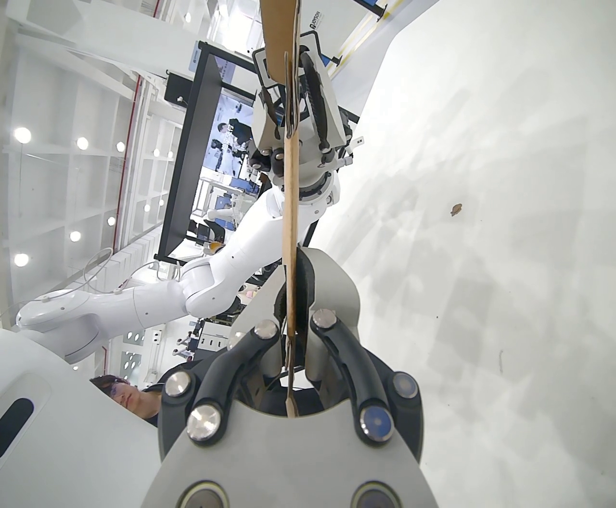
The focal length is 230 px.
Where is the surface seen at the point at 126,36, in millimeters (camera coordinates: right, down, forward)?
(-2182, -2664, 2558)

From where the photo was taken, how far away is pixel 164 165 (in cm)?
483.5

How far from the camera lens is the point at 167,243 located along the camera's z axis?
2.863 ft

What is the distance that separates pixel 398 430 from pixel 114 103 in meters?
5.78

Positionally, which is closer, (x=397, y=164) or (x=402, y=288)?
(x=402, y=288)

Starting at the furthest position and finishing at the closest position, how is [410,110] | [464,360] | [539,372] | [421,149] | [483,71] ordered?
[410,110], [421,149], [483,71], [464,360], [539,372]

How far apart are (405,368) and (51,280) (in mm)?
5450

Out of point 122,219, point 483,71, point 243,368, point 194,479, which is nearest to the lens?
point 194,479

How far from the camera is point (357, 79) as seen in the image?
2040mm

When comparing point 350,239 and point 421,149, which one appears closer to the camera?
point 421,149

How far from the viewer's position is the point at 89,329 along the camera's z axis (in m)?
0.42

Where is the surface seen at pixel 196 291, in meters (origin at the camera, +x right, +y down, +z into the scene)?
(-0.212, 0.076, 0.457)

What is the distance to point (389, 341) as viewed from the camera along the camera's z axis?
0.29 m

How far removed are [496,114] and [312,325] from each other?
0.960ft

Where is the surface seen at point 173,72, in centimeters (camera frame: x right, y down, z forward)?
(-163.9, -227.4, 276.5)

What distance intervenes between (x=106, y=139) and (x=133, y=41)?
2.09m

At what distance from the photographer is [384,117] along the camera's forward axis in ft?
1.44

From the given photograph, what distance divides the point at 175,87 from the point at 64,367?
11.693ft

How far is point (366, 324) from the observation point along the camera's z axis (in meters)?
0.34

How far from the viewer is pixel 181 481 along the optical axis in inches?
1.83

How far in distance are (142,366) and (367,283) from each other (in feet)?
17.32

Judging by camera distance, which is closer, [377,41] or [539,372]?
[539,372]

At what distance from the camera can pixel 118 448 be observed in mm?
283
